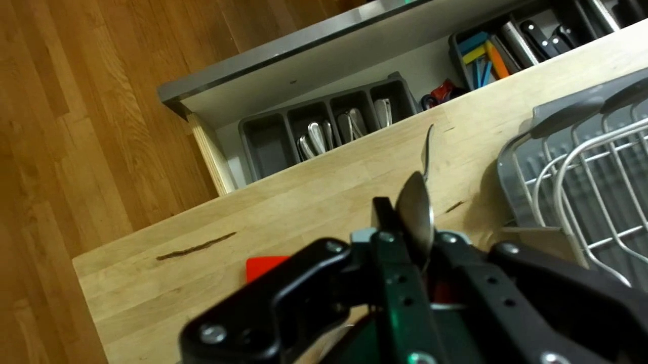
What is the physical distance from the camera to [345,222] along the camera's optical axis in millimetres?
380

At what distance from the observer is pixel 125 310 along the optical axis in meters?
0.366

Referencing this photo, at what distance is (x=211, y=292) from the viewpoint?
0.370 metres

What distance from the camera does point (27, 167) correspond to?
1295mm

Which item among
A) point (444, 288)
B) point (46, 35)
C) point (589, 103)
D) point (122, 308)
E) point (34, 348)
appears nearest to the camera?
point (444, 288)

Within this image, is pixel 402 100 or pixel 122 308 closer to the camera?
pixel 122 308

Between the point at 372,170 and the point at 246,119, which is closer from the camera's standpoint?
the point at 372,170

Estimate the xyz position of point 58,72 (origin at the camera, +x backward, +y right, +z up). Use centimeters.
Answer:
(-132.9, -95.9, 39.9)

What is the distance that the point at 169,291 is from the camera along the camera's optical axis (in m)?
0.369

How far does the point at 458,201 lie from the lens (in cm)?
38.4

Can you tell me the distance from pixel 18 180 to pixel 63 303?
0.454 meters

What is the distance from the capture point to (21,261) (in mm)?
1261

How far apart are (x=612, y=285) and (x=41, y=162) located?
1.608 metres

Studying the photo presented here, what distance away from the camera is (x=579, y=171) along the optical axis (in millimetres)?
349

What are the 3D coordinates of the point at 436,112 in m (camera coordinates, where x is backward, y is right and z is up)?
(-0.393, 0.116, 0.075)

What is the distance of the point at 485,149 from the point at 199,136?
13.68 inches

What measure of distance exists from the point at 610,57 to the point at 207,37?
1.260 m

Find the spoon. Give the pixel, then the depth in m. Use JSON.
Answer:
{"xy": [416, 212], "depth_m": 0.138}
